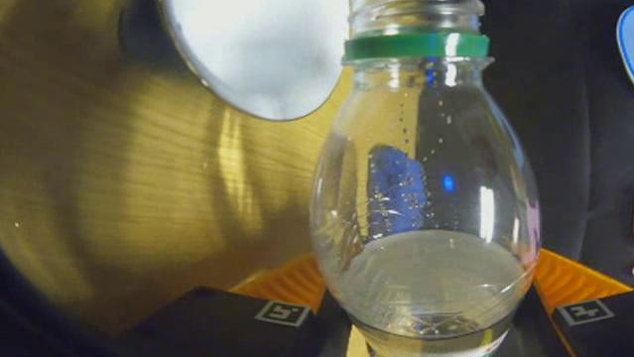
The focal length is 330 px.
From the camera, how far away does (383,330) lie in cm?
8.8

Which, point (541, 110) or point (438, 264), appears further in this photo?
point (541, 110)

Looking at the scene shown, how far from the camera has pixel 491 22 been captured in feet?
1.23

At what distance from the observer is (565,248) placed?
0.33m

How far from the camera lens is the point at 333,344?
86 mm

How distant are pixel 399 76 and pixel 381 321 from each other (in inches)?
3.09

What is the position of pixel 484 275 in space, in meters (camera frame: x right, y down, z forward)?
(0.041, 0.031, 0.071)

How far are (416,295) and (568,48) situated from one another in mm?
465

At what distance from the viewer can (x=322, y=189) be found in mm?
85

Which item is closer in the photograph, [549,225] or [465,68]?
[465,68]

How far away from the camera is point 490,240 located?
6.8 cm

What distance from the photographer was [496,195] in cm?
6.6

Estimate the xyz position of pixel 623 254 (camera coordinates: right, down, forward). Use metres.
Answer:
(0.396, 0.152, 0.271)

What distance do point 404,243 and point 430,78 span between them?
4.6cm

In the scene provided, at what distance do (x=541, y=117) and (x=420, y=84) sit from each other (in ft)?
1.32

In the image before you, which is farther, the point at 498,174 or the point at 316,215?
the point at 316,215

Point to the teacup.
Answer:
(254, 2)

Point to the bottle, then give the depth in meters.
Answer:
[424,187], 0.069 meters

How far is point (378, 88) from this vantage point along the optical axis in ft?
0.23
